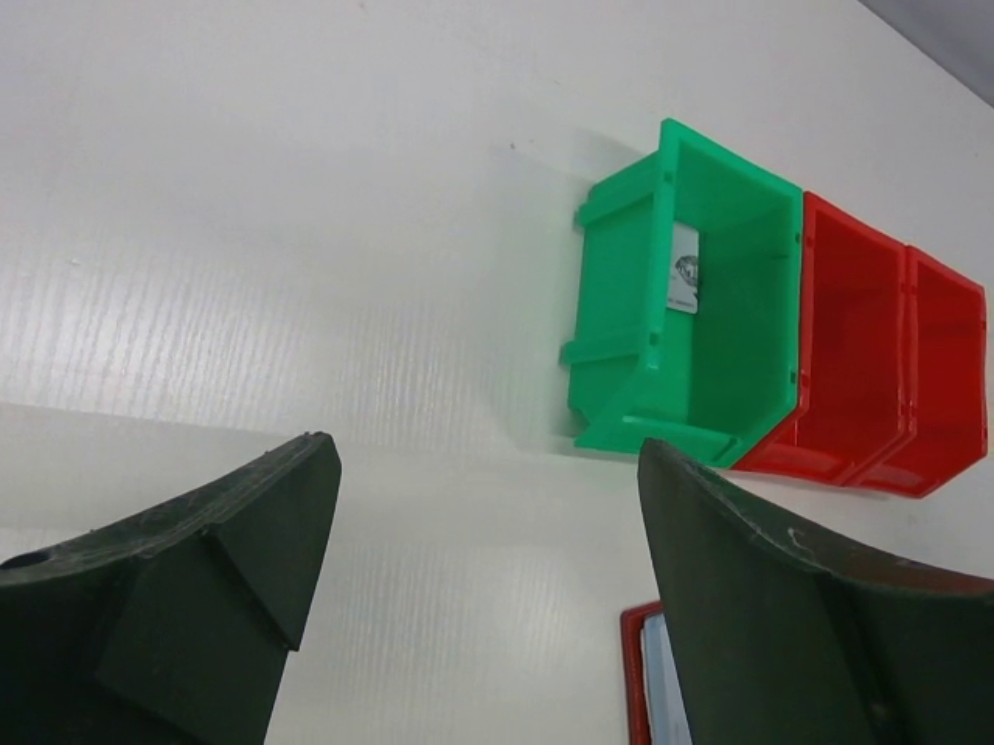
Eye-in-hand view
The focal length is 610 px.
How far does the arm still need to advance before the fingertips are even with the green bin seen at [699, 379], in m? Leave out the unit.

0.181

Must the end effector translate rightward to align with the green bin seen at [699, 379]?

Yes.

